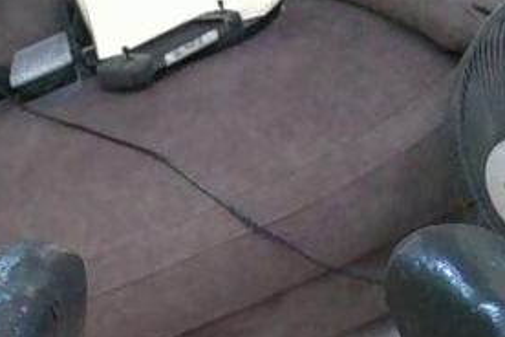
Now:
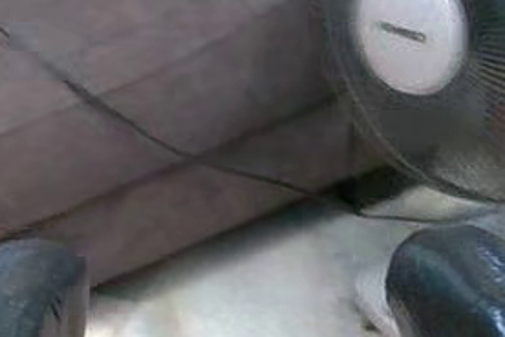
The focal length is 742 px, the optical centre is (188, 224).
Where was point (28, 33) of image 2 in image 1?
[207, 178]
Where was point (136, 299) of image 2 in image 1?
out of view
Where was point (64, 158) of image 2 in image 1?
[235, 274]
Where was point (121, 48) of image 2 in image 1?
[283, 187]
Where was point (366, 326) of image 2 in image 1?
out of view
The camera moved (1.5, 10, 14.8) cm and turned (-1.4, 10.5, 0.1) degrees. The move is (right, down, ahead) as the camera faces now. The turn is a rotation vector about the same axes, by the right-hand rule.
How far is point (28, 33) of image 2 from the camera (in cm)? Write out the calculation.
Match in image 1: (207, 178)
Lens distortion: small
Corrected for the turn = (207, 178) rotated by (1.4, -10.5, -0.1) degrees = (70, 159)
Shift in y = 159 - 33 = 126 px
Pixels from centre = 159 - 224 = -65 px
Depth = (focal length * move down - pixels from centre * move ahead) / shift = (742 * 10 - (-65) * 14.8) / 126 = (7420 - (-962)) / 126 = 8382 / 126 = 66.5 cm
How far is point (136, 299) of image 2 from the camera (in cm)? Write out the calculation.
Match in image 1: out of view, so can't triangulate
Depth by eye ≈ 93.9 cm
